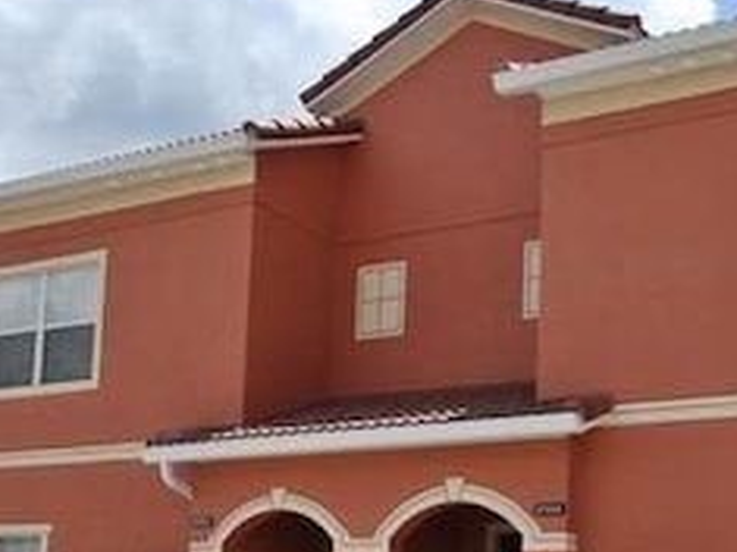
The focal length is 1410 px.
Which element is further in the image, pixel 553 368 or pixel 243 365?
pixel 243 365

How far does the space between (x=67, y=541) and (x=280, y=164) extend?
5.28 meters

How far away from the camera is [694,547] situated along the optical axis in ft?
40.6

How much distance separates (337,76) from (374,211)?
72.7 inches

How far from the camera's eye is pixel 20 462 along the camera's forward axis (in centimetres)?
1857

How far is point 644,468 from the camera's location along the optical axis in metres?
12.9

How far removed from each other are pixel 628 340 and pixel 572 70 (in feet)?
9.00

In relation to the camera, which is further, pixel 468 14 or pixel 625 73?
pixel 468 14

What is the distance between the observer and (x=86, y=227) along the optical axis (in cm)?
1868

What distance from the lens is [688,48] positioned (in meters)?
13.1

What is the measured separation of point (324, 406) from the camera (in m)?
17.1

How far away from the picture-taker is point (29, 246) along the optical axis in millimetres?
19275

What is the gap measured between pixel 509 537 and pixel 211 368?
400 cm

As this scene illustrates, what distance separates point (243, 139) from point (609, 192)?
4.88 meters

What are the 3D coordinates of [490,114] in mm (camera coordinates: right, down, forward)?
(1467, -1920, 16888)

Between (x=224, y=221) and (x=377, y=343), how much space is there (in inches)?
90.9

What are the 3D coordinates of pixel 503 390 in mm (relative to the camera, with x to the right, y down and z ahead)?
(1481, 1257, 15447)

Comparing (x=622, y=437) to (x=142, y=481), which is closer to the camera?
(x=622, y=437)

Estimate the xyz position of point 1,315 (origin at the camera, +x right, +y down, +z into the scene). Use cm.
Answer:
(-475, 55, 1957)

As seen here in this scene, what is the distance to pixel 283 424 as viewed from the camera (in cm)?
1583

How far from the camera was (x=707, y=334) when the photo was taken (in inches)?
503
